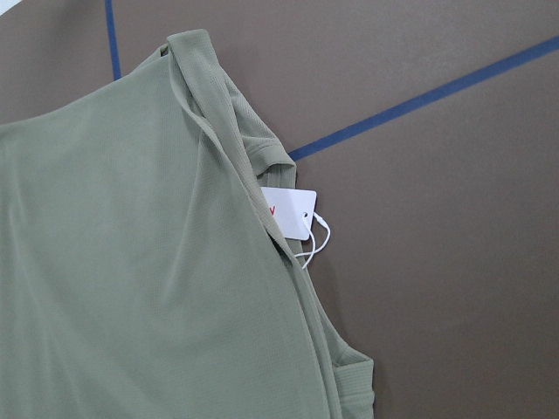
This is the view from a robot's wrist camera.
Between the surface at <319, 72> and the surface at <429, 353>, the lens is nearest to the surface at <429, 353>.
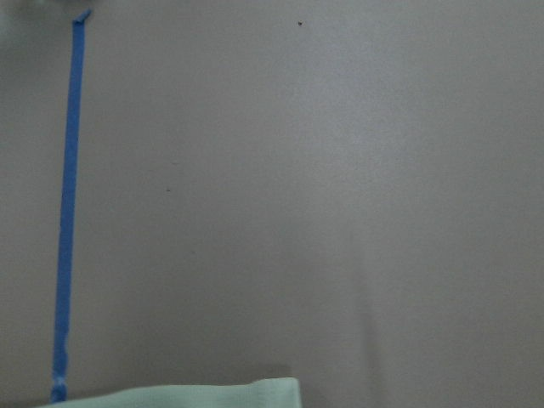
Between the surface at <312, 365> and the surface at <170, 77>, the lens is nearest to the surface at <312, 365>.
